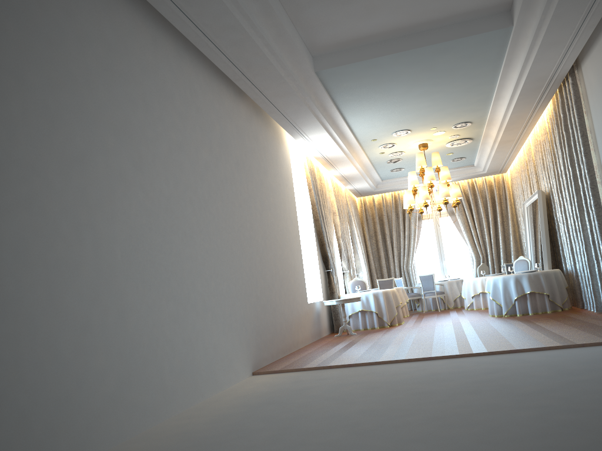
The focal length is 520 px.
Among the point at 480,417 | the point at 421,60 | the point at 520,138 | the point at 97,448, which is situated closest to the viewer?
the point at 480,417

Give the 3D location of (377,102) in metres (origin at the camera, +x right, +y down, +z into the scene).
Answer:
(1.43, -2.30, 9.74)

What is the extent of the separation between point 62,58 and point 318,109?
18.3 ft

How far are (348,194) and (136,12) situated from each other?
38.5ft

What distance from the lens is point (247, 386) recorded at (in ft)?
20.3

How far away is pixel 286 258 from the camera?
939 centimetres

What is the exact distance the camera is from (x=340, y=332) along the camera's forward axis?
432 inches

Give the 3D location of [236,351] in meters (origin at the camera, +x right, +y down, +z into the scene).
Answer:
(-0.82, 1.60, 6.62)

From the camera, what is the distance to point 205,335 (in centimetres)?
585

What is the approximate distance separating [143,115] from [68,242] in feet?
6.04

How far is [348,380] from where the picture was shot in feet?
18.7

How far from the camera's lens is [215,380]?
5.92 meters

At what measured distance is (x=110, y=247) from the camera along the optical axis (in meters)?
4.40

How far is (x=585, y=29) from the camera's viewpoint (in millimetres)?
7145

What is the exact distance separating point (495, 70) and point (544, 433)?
7.23 meters

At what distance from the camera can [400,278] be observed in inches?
629

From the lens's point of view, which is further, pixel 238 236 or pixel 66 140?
pixel 238 236

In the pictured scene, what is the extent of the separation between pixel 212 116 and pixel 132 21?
1886mm

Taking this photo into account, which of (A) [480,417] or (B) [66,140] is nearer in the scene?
(A) [480,417]

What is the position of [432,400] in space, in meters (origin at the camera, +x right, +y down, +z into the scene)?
(1.09, 1.45, 4.31)

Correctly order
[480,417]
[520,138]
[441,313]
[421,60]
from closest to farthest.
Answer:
[480,417] < [421,60] < [520,138] < [441,313]

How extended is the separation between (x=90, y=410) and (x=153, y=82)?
11.0 feet

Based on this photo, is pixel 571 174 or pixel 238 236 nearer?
pixel 238 236
